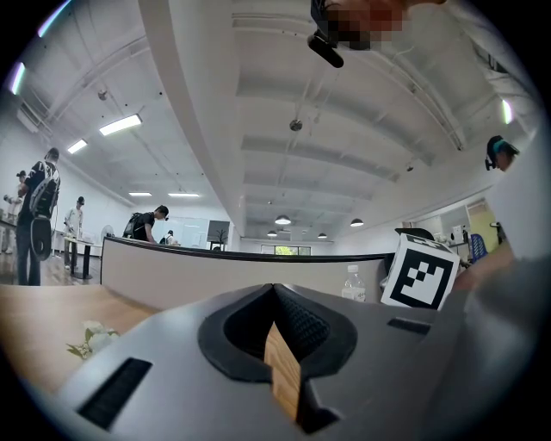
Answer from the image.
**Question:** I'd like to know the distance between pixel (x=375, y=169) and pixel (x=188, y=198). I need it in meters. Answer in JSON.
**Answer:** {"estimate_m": 7.00}

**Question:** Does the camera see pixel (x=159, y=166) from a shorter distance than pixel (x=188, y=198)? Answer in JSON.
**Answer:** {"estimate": true}

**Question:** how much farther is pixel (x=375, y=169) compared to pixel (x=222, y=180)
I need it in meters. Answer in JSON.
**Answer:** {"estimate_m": 1.25}

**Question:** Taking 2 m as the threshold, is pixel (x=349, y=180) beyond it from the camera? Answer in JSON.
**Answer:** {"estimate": true}

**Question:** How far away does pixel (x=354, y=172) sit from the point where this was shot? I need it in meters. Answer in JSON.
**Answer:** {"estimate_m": 3.65}

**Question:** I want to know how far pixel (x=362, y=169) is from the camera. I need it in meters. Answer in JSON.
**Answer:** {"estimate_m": 3.37}

